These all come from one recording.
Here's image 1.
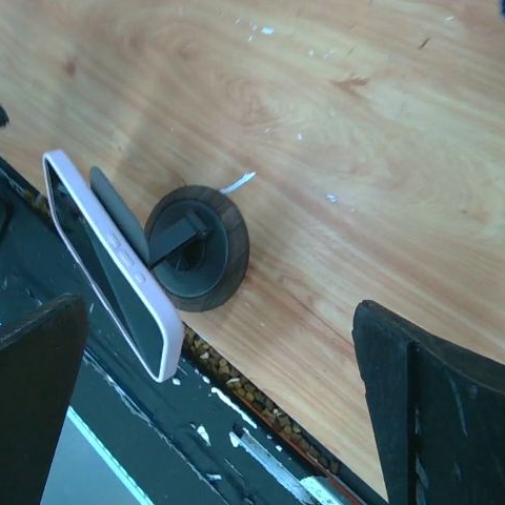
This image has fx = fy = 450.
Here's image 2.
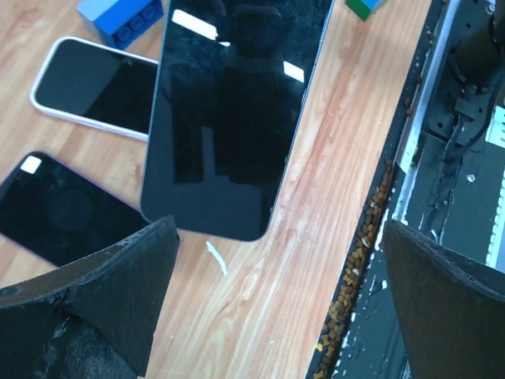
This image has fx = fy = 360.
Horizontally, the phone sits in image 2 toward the left.
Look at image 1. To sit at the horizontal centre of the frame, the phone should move right.
